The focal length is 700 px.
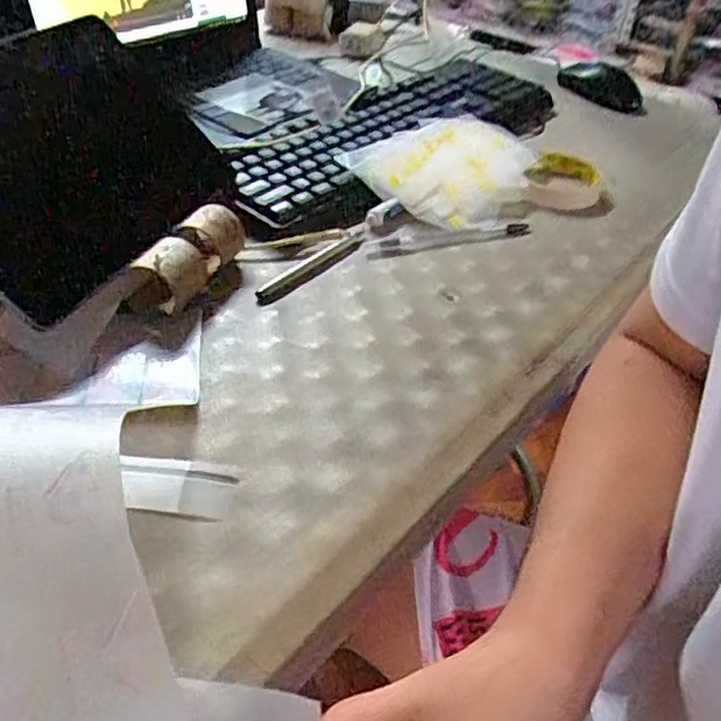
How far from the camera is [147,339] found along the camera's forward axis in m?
0.47

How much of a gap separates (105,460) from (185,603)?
0.270 ft

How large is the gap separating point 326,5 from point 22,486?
3.122 feet

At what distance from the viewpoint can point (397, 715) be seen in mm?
223

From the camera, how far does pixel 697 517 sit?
29.8 centimetres

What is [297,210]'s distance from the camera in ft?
1.96

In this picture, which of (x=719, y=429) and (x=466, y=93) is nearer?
(x=719, y=429)

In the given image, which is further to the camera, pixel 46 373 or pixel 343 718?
pixel 46 373

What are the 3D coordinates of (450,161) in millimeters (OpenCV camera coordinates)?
(86, -192, 680)

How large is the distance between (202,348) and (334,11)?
780 mm

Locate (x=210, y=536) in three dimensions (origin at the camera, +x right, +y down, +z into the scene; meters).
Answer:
(-0.074, 0.087, 0.347)

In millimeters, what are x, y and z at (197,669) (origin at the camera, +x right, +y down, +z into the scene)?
(-69, 130, 294)

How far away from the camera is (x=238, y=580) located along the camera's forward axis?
328 millimetres

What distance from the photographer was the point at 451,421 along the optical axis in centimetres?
42.5

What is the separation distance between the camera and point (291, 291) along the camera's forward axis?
53.3 cm

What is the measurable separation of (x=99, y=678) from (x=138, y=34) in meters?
0.80

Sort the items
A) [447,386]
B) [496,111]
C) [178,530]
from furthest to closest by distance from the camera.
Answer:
1. [496,111]
2. [447,386]
3. [178,530]

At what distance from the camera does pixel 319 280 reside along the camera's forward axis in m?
0.55

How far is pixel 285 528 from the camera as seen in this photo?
1.160ft

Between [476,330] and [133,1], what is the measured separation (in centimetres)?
60.6

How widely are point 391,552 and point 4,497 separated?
0.597ft

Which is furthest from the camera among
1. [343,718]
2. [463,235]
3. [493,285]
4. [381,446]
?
[463,235]
